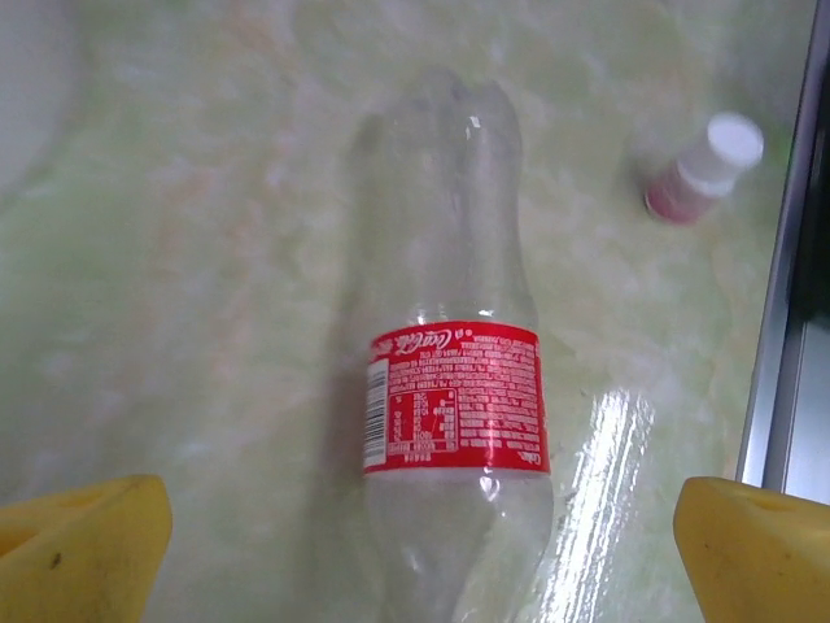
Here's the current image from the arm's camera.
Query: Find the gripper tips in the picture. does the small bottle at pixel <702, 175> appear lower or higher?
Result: higher
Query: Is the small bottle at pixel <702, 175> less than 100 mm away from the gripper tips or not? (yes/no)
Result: no
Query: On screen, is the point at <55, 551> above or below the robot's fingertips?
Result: below
